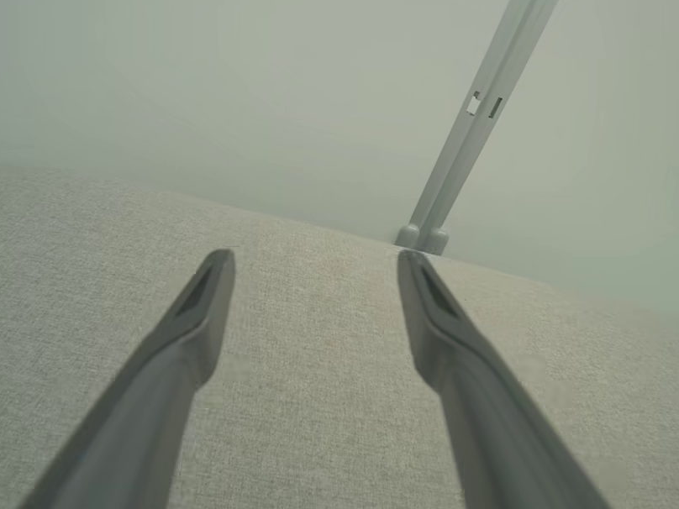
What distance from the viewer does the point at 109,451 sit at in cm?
5.9

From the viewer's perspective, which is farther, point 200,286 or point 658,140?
point 658,140

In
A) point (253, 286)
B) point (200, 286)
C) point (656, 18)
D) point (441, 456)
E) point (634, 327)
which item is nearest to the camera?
point (200, 286)

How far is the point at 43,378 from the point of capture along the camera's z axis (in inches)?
7.78

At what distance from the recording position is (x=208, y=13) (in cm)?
49.6

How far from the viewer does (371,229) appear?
722 millimetres

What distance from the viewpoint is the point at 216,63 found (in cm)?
53.4

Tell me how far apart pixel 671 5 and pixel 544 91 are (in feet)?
0.613

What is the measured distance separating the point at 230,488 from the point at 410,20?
0.555 meters

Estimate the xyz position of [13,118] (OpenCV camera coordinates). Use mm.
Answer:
(-473, -199, 541)

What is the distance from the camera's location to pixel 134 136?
0.579 meters

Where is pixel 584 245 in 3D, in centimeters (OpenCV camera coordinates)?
(44.9, -1.7, 78.6)

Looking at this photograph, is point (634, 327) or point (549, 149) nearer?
point (634, 327)

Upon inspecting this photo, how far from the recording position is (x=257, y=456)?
0.204 metres

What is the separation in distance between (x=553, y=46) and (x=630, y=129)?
20.2 centimetres

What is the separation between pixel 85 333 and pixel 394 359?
0.197m

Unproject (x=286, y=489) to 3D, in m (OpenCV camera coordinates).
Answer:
(-0.025, 0.113, 0.197)

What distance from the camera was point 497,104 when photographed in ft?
2.000

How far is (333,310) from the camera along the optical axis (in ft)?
1.015

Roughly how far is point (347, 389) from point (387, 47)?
18.44 inches

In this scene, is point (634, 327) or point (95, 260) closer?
point (95, 260)

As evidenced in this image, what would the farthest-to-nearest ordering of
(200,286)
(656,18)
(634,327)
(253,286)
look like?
1. (656,18)
2. (634,327)
3. (253,286)
4. (200,286)

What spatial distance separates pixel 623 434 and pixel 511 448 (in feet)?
1.013
